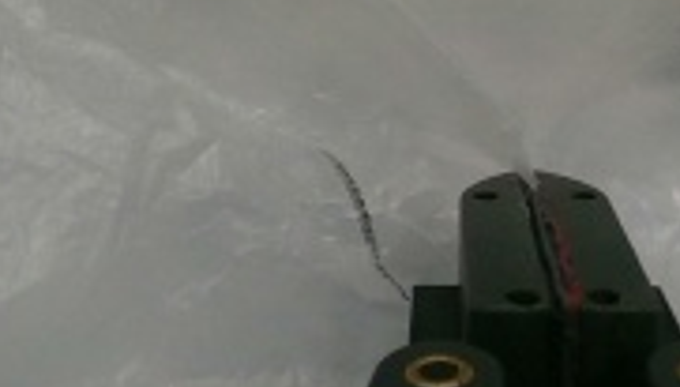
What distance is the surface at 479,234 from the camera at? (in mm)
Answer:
~95 mm
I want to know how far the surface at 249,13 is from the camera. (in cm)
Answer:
~18.6 cm
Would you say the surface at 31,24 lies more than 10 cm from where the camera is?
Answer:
Yes
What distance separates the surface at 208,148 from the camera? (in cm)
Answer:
~17.7 cm
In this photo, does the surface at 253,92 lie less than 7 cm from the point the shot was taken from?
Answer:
No
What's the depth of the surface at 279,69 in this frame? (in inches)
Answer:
~7.2 in
